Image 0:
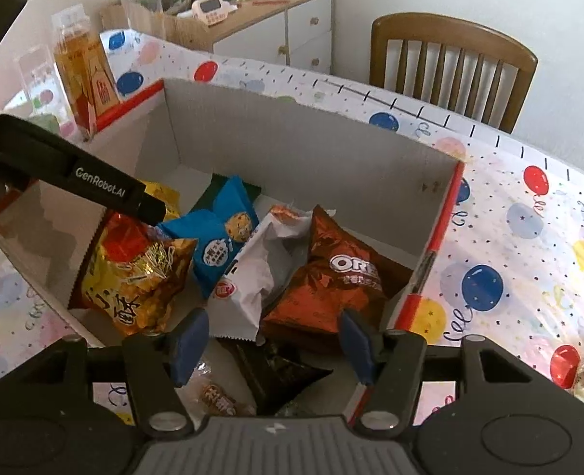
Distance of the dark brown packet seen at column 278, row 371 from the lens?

around 209 millimetres

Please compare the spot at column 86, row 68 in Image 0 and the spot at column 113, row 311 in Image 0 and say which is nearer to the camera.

the spot at column 113, row 311 in Image 0

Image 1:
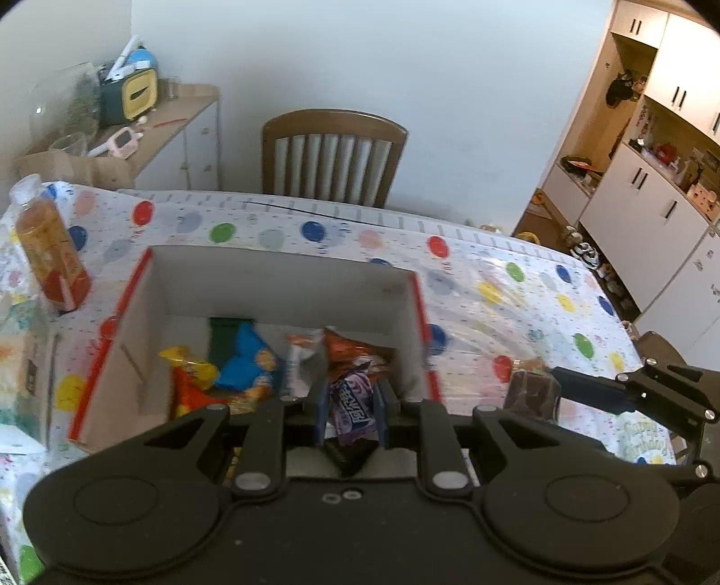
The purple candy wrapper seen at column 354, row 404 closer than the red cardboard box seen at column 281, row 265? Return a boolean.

true

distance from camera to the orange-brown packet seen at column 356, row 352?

around 313 millimetres

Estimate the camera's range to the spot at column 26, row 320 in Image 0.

around 252 millimetres

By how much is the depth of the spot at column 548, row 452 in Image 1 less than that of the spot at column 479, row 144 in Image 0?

342 millimetres

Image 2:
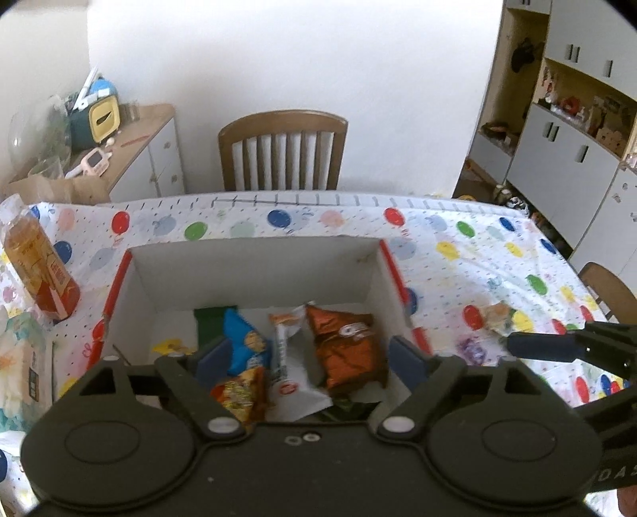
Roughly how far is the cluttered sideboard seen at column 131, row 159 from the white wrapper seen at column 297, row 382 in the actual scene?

around 690 millimetres

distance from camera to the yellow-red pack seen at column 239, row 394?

around 219 millimetres

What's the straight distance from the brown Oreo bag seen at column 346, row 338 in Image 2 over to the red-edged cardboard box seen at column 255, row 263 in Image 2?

around 123 millimetres

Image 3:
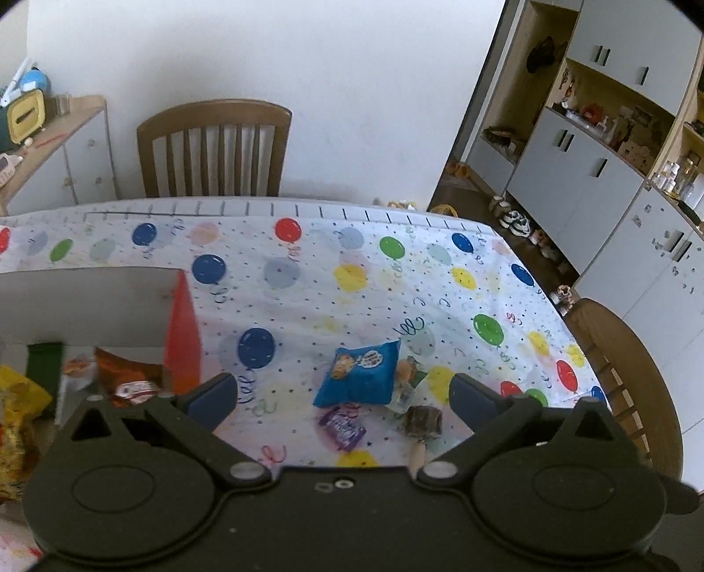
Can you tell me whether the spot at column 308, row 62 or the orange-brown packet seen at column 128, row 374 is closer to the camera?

the orange-brown packet seen at column 128, row 374

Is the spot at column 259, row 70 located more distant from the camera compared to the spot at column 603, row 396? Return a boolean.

true

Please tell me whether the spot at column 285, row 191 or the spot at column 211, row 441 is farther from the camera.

the spot at column 285, row 191

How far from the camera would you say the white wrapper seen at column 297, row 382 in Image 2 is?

around 246 millimetres

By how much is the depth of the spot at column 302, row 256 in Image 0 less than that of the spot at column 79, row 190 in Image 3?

402 millimetres

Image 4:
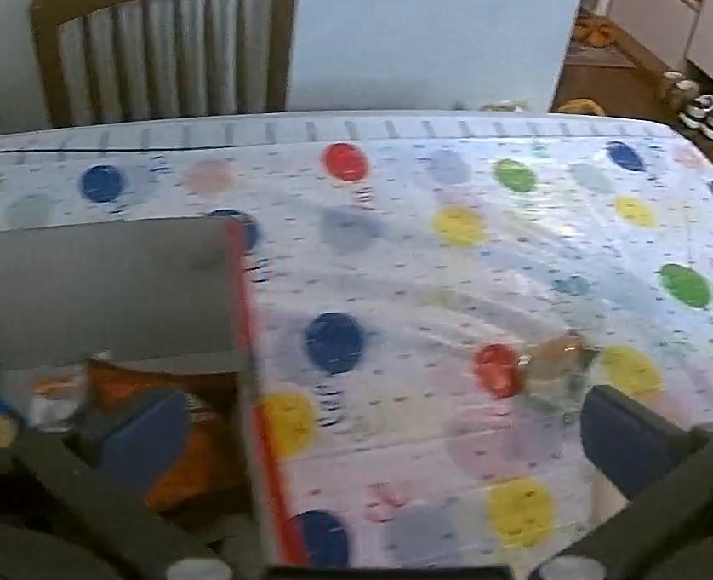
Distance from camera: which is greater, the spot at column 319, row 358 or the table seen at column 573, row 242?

the table seen at column 573, row 242

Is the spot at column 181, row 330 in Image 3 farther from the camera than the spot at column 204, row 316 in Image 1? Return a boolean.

false

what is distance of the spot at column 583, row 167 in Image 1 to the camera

around 2182 millimetres

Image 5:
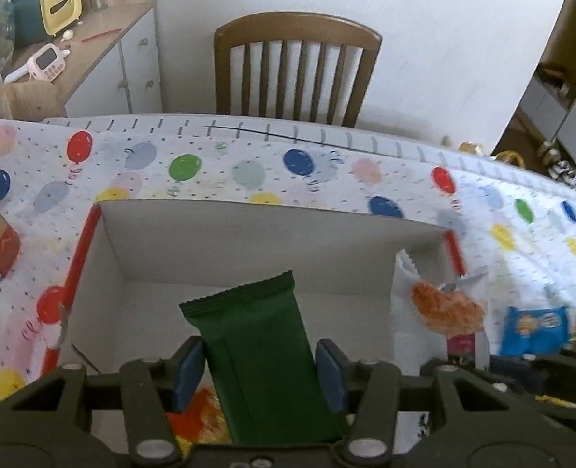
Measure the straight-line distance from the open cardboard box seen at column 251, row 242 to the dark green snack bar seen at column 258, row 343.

around 141 millimetres

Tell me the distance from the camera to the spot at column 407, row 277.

around 174 millimetres

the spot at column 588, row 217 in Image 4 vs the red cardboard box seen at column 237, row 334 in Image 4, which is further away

the spot at column 588, row 217 in Image 4

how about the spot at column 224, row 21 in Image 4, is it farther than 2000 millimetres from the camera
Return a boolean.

false

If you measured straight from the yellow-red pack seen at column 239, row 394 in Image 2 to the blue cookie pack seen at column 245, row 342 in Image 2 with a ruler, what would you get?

around 69 millimetres

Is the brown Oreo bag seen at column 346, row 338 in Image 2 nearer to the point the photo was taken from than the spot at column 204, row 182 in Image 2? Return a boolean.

true

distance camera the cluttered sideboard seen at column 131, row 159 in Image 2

around 613 millimetres

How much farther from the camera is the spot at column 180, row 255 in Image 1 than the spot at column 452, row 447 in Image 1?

around 231 millimetres

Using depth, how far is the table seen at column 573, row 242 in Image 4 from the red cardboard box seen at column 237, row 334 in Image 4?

around 324 millimetres

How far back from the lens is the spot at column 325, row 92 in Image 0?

around 471 millimetres

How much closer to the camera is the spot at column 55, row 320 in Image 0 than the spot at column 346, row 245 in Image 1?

249 millimetres

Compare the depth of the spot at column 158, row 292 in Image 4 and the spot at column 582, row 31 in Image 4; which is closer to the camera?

the spot at column 158, row 292 in Image 4

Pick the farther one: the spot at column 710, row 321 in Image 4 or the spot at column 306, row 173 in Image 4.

the spot at column 306, row 173 in Image 4

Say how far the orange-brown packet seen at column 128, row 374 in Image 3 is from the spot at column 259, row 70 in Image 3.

around 968 millimetres

